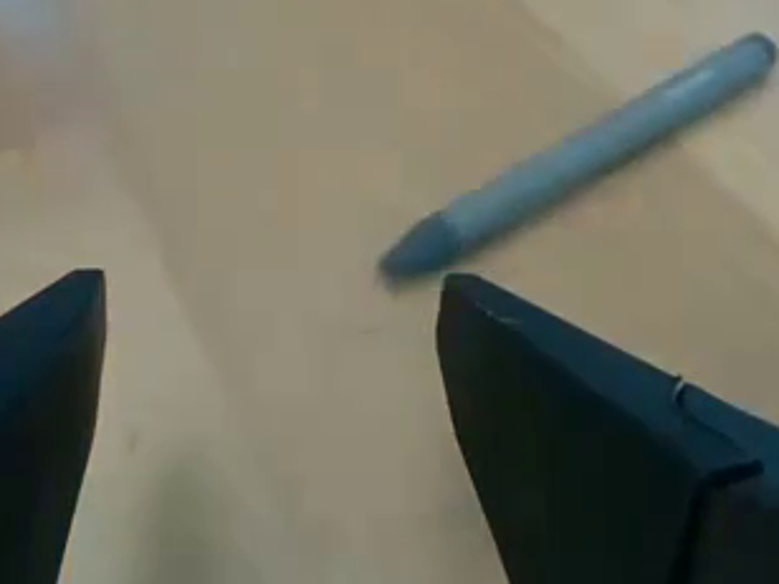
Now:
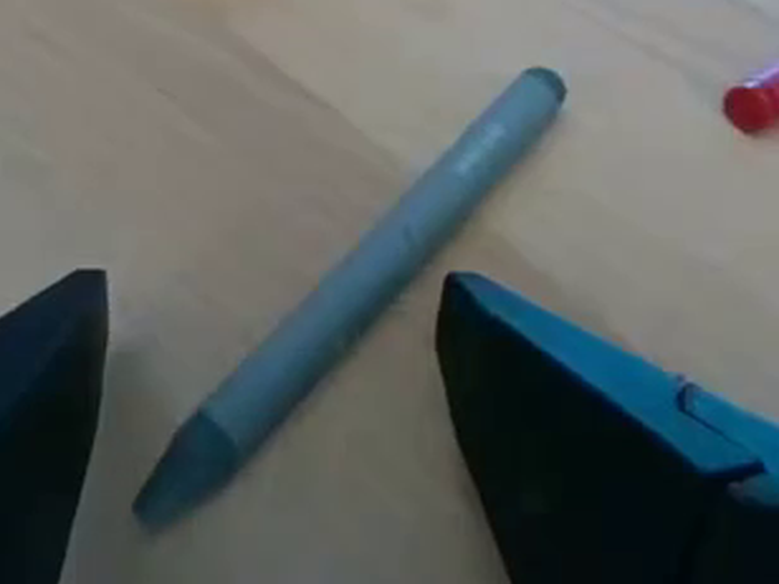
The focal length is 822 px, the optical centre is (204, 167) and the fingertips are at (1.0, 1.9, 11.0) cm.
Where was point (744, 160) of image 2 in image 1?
out of view
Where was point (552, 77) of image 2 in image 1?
[768, 43]
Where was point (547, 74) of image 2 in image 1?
[764, 41]
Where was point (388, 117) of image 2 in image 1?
[618, 62]
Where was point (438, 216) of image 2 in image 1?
[642, 130]
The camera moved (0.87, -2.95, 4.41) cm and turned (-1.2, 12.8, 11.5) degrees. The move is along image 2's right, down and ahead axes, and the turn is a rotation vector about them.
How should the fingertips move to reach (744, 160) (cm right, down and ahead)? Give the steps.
Same point in image 1: out of view, so can't triangulate
Depth ≈ 12.1 cm
Right of the camera = (x - centre x) · depth / focal length = (744 - 204) · 12.1 / 822 = 7.9 cm
Down from the camera = (y - centre y) · depth / focal length = (160 - 167) · 12.1 / 822 = -0.1 cm
From the fingertips = (right, down, depth) - fingertips = (7.9, -0.1, 12.1) - (1.0, 1.9, 11.0) = (6.9, -2.0, 1.1) cm
Between the fingers? no
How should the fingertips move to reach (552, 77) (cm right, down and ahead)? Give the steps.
Same point in image 1: (768, 43)
Lens distortion: small
With the camera's turn undone = (768, 43) rotated by (1.2, -12.8, -11.5) degrees = (501, -41)
Parallax in y = -41 - 77 = -118 px
Pixels from centre = -41 - 167 = -208 px
Depth = (focal length · move down - pixels from centre · move ahead) / parallax = (822 · (-2.95) - (-208) · 4.41) / (-118) = (-2424.9 - (-917.28)) / (-118) = -1507.62 / (-118) = 12.8 cm
Right of the camera = (x - centre x) · depth / focal length = (552 - 204) · 12.8 / 822 = 5.4 cm
Down from the camera = (y - centre y) · depth / focal length = (77 - 167) · 12.8 / 822 = -1.4 cm
From the fingertips = (right, down, depth) - fingertips = (5.4, -1.4, 12.8) - (1.0, 1.9, 11.0) = (4.4, -3.3, 1.8) cm
Between the fingers? no
